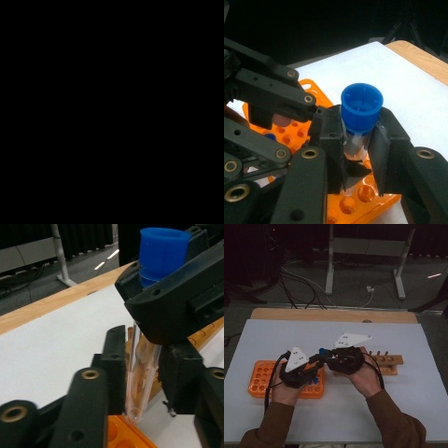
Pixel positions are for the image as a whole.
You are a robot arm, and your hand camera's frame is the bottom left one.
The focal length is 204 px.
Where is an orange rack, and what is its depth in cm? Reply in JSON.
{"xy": [124, 438], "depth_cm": 17.7}
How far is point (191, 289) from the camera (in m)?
0.065
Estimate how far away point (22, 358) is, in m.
0.320
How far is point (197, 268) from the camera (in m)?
0.064
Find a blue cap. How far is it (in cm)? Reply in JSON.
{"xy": [163, 249], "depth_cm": 6.5}
